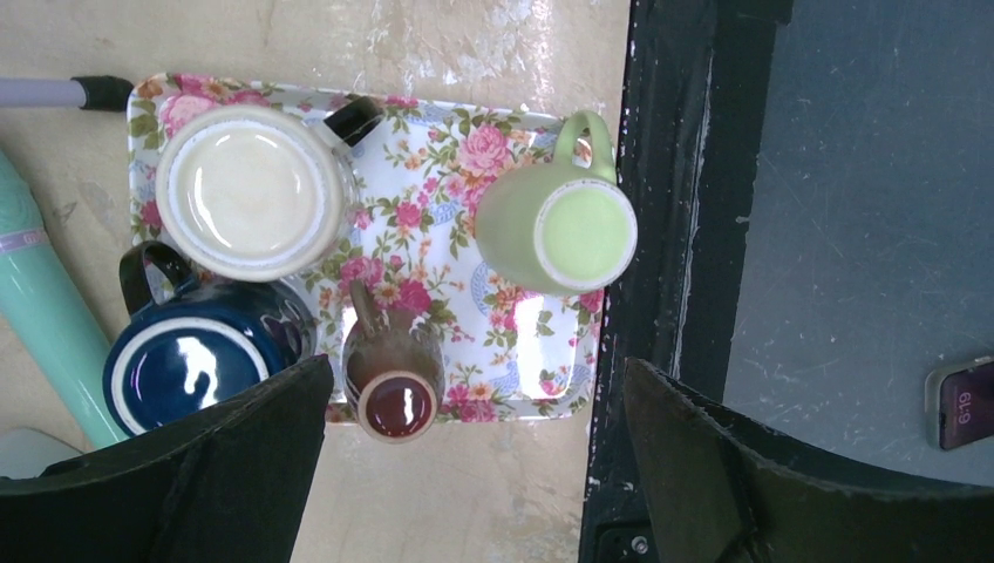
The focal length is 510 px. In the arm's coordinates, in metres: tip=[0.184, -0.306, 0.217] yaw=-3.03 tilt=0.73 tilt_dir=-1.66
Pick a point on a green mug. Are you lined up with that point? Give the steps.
Green mug: pixel (557, 229)
Going straight down, the gripper lands at: (436, 283)
Error right in the picture ≈ 0.054 m
Error up in the picture ≈ 0.039 m
Picture right, in the arm's axes = (cos(yaw), sin(yaw)) = (cos(-3.03), sin(-3.03)) = (-0.994, -0.111)
Picture up, in the arm's axes = (-sin(yaw), cos(yaw)) = (0.111, -0.994)
Move = error right × picture right + error up × picture up = 0.054 × (-0.994, -0.111) + 0.039 × (0.111, -0.994) = (-0.049, -0.045) m
New position = tip + move = (0.184, -0.306) + (-0.049, -0.045) = (0.135, -0.351) m
Length of the move = √((-0.049)² + (-0.045)²) = 0.067 m
Lined up (within 0.02 m)? 0.067 ≥ 0.02, so no
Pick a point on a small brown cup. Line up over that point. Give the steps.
Small brown cup: pixel (395, 374)
Going straight down, the gripper lands at: (436, 283)
Error right in the picture ≈ -0.027 m
Error up in the picture ≈ -0.036 m
Picture right, in the arm's axes = (cos(yaw), sin(yaw)) = (cos(-3.03), sin(-3.03)) = (-0.994, -0.111)
Picture up, in the arm's axes = (-sin(yaw), cos(yaw)) = (0.111, -0.994)
Move = error right × picture right + error up × picture up = -0.027 × (-0.994, -0.111) + (-0.036) × (0.111, -0.994) = (0.023, 0.039) m
New position = tip + move = (0.184, -0.306) + (0.023, 0.039) = (0.207, -0.267) m
Length of the move = √(0.023² + 0.039²) = 0.045 m
Lined up before the move (within 0.02 m)? 0.045 ≥ 0.02, so no
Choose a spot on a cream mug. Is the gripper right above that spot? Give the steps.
Cream mug: pixel (253, 178)
Going straight down, the gripper lands at: (436, 283)
Error right in the picture ≈ -0.090 m
Error up in the picture ≈ 0.061 m
Picture right, in the arm's axes = (cos(yaw), sin(yaw)) = (cos(-3.03), sin(-3.03)) = (-0.994, -0.111)
Picture up, in the arm's axes = (-sin(yaw), cos(yaw)) = (0.111, -0.994)
Move = error right × picture right + error up × picture up = -0.090 × (-0.994, -0.111) + 0.061 × (0.111, -0.994) = (0.096, -0.051) m
New position = tip + move = (0.184, -0.306) + (0.096, -0.051) = (0.280, -0.357) m
Length of the move = √(0.096² + (-0.051)²) = 0.109 m
Lined up (within 0.02 m)? 0.109 ≥ 0.02, so no
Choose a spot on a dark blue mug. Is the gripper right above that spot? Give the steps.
Dark blue mug: pixel (205, 343)
Going straight down, the gripper lands at: (436, 283)
Error right in the picture ≈ -0.116 m
Error up in the picture ≈ -0.016 m
Picture right, in the arm's axes = (cos(yaw), sin(yaw)) = (cos(-3.03), sin(-3.03)) = (-0.994, -0.111)
Picture up, in the arm's axes = (-sin(yaw), cos(yaw)) = (0.111, -0.994)
Move = error right × picture right + error up × picture up = -0.116 × (-0.994, -0.111) + (-0.016) × (0.111, -0.994) = (0.114, 0.029) m
New position = tip + move = (0.184, -0.306) + (0.114, 0.029) = (0.298, -0.277) m
Length of the move = √(0.114² + 0.029²) = 0.118 m
Lined up (within 0.02 m)? 0.118 ≥ 0.02, so no
